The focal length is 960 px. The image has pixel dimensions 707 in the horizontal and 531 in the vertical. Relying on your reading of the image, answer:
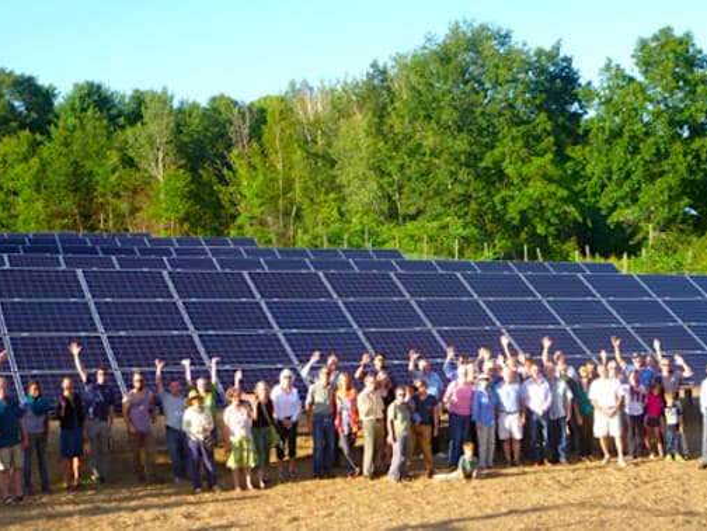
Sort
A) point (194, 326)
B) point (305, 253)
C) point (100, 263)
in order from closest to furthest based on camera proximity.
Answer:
point (194, 326) → point (100, 263) → point (305, 253)

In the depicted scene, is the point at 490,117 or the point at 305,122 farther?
the point at 305,122

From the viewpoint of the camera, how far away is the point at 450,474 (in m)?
16.1

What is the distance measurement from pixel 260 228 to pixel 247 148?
10292 millimetres

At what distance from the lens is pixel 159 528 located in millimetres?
12631

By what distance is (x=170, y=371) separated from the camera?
644 inches

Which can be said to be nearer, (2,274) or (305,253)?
(2,274)

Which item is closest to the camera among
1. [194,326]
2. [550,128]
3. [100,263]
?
[194,326]

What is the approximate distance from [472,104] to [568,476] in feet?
168

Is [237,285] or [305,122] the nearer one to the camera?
[237,285]

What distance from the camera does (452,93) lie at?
65782mm

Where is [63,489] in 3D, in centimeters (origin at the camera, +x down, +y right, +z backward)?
(346, -448, -1479)

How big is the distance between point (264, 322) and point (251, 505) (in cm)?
520

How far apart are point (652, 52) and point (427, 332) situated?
44.0 m

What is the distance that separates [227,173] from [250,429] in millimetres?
56248

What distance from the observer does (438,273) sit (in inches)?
915

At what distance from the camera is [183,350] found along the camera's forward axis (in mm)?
16946

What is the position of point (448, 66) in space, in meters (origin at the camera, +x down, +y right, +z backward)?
(-13.76, 6.56, -66.59)

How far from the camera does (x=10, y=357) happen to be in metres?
15.6

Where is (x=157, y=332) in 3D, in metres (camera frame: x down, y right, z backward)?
(1.20, -3.54, -17.30)

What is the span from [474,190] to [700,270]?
61.6 ft

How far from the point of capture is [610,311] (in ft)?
74.5

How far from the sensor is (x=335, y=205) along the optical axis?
65552 mm
